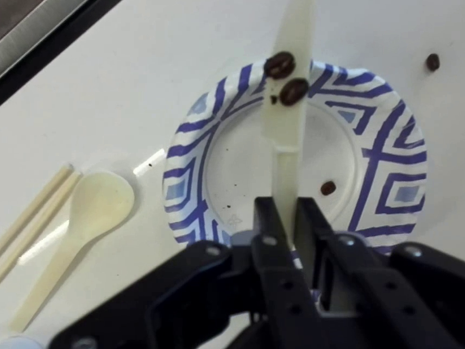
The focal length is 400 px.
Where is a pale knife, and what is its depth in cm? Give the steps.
Pixel: (283, 123)
Edges: (264, 115), (305, 117)
Span in pixels = sqrt((305 - 264)**2 + (117 - 115)**2) = 41 px
Physical span ~ 1.6 cm
Depth = focal length * physical span / span in pixels = 400 * 1.6 / 41 = 15.6 cm
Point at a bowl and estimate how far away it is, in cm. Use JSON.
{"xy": [186, 150], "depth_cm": 21.7}
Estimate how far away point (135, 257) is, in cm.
27.6
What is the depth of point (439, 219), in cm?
27.6
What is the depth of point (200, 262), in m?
0.113
